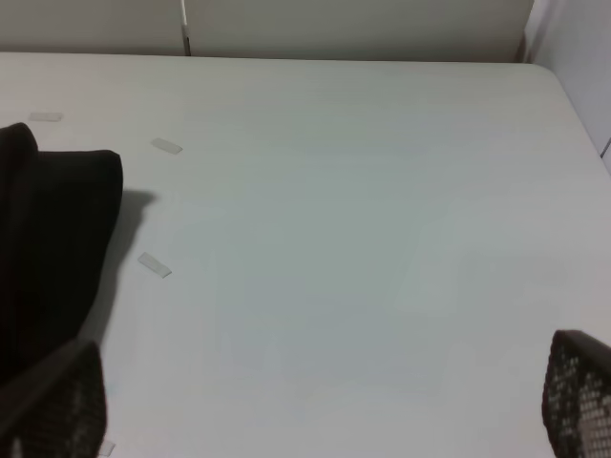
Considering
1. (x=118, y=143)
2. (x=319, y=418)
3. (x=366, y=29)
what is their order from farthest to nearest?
(x=366, y=29) → (x=118, y=143) → (x=319, y=418)

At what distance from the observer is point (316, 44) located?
71.0cm

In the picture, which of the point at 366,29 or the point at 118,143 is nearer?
the point at 118,143

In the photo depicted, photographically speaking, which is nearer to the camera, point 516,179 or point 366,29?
point 516,179

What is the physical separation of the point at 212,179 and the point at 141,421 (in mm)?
234

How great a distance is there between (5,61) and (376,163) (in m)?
0.438

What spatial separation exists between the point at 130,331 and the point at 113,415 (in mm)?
65

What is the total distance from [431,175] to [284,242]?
0.167 m

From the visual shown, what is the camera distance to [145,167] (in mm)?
549

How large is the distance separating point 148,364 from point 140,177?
0.641ft

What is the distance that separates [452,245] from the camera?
498 mm

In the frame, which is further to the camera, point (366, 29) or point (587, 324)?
point (366, 29)

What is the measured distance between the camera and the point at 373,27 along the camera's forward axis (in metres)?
0.698

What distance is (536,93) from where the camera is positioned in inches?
25.91

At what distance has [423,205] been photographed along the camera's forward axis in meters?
0.530

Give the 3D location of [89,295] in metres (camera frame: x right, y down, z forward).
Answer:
(-0.162, 0.049, 0.436)

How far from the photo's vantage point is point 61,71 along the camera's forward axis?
2.145 feet

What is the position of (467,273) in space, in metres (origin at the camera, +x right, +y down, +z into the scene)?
(0.131, 0.036, 0.479)

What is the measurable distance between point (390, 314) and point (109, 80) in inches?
16.24

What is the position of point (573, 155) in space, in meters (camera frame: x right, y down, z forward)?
(0.266, -0.075, 0.587)

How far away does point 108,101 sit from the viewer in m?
0.617

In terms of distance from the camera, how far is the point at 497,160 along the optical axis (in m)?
0.577

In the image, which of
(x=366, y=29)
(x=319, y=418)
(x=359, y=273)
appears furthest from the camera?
(x=366, y=29)
